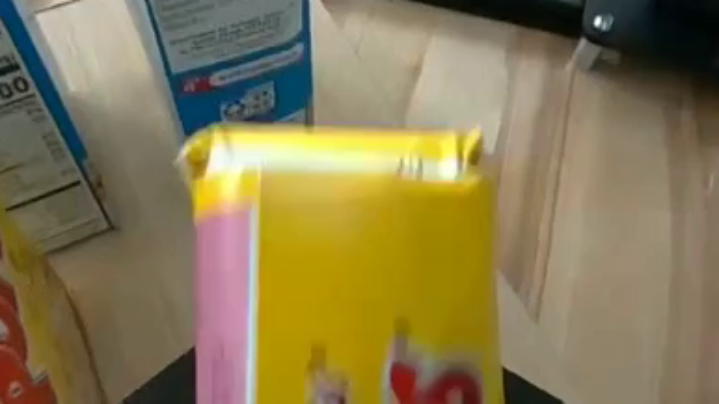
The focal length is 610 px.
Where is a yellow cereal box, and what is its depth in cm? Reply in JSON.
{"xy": [352, 360], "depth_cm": 6.3}
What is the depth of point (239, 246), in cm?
6.4
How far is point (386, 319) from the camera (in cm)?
6.3
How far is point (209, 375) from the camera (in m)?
0.065
